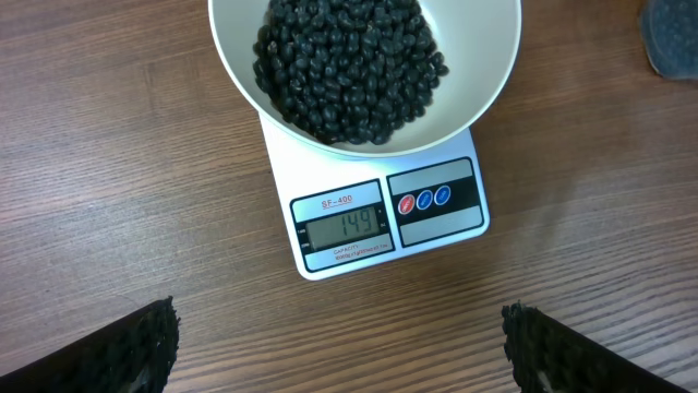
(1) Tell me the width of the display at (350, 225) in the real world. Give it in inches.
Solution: About 0.8 in.
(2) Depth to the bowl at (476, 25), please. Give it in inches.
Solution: I'd estimate 8.9 in.
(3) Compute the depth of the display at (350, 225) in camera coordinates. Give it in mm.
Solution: It's roughly 261 mm from the lens.
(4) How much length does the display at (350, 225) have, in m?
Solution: Looks like 0.051 m.
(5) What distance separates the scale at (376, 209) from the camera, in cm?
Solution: I'd estimate 26.3 cm.
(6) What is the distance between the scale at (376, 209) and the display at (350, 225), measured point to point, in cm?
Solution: Roughly 2.3 cm in a straight line.
